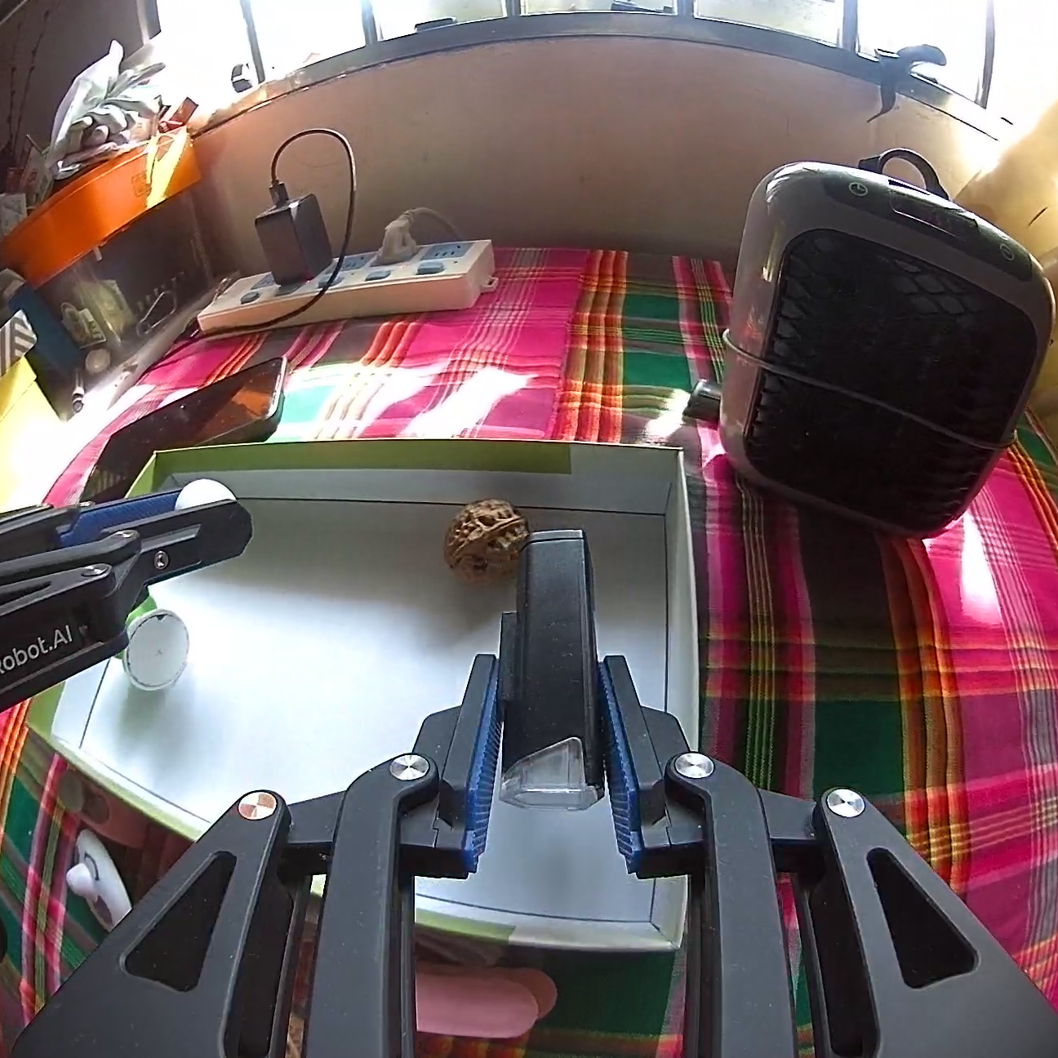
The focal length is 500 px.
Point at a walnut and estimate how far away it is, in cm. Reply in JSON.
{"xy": [487, 536], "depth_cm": 15.7}
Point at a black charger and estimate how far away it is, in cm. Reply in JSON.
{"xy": [295, 242], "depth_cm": 29.0}
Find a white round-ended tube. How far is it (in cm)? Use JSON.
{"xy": [157, 647], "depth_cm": 14.4}
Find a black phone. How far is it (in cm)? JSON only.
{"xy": [196, 421], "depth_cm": 24.3}
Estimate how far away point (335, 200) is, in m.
0.389
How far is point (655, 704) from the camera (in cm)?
14.4
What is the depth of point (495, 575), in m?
0.162
